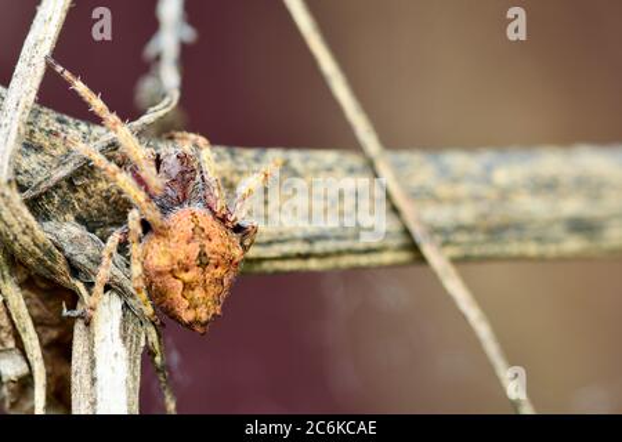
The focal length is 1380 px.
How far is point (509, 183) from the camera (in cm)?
9.9
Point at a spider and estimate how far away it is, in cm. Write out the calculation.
Location: (172, 220)
Endpoints: (47, 57), (216, 314)
Size in pixels = sqrt((216 - 47)^2 + (314 - 57)^2) = 308 px
Physical size ≈ 1.7 cm
Distance = focal length * physical size / size in pixels = 1380 * 1.7 / 308 = 7.6 cm
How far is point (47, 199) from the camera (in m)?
0.076
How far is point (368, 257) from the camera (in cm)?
9.0
